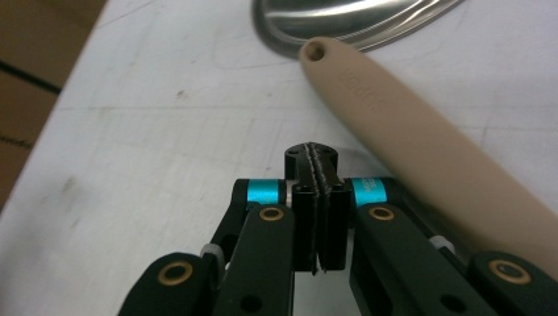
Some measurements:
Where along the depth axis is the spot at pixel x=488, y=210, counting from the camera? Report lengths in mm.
Roughly 68 mm from the viewpoint.
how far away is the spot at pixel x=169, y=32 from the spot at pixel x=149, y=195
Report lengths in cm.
I get 15.0 cm.
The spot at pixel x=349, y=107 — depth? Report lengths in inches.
The depth is 4.1 in.
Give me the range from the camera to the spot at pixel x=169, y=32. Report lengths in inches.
The camera is 9.7 in from the spot at pixel x=169, y=32.
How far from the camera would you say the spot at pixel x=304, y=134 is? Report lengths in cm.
Somewhere near 12.2 cm.
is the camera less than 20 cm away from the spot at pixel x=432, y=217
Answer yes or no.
Yes.
